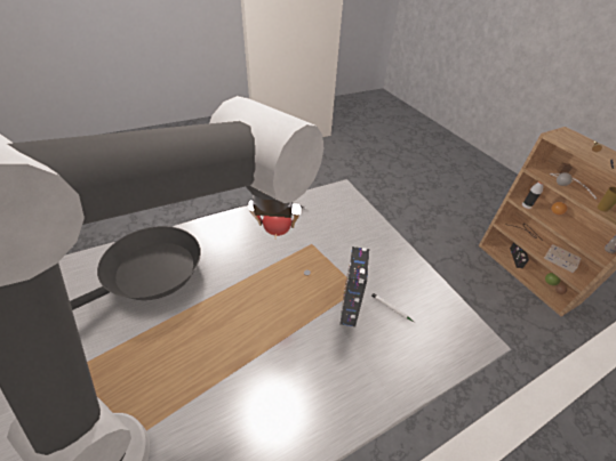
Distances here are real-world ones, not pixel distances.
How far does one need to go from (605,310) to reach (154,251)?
2355 mm

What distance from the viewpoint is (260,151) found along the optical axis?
0.406 metres

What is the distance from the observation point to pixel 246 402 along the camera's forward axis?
26.66 inches

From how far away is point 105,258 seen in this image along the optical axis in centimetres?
88.5

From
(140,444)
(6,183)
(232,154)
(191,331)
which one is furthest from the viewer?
(191,331)

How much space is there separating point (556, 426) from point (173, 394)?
1.636m

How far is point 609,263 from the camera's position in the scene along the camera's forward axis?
155.1 centimetres

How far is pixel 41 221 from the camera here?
0.291 metres

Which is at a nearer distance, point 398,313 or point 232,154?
point 232,154

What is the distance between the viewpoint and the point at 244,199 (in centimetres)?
249.4

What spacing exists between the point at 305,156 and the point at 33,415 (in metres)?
0.438

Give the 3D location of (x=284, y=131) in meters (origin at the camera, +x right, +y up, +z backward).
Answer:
(-0.028, 0.114, -0.401)

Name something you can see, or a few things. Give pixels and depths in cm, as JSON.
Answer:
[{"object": "box", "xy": [354, 285], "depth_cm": 70.0}, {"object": "pan", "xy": [145, 265], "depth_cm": 91.7}]

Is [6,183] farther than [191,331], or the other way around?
[191,331]

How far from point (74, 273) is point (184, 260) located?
0.863ft

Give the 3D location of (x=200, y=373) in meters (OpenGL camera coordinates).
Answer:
(-0.222, -0.297, -0.716)

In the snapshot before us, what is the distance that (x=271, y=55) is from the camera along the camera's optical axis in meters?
2.518

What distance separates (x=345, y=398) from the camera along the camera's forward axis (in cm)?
68.5
